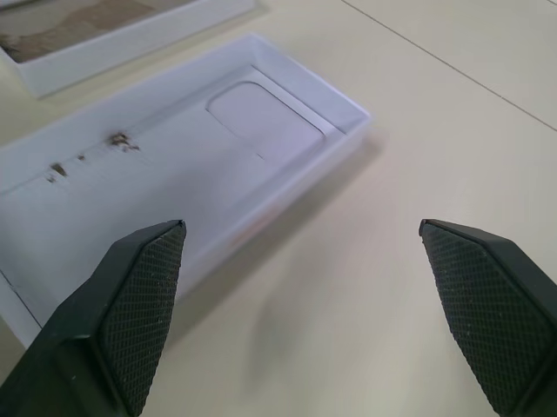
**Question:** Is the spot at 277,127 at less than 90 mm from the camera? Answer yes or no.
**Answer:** no

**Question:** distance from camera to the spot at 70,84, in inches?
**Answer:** It's roughly 8.5 in from the lens.

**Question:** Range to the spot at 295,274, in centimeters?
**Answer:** Somewhere near 16.4 cm.

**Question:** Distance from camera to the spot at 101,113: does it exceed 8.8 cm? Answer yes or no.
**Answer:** yes

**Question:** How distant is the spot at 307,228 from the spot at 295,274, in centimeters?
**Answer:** That's roughly 2.6 cm.

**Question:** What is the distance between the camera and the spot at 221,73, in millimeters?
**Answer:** It's roughly 236 mm from the lens.

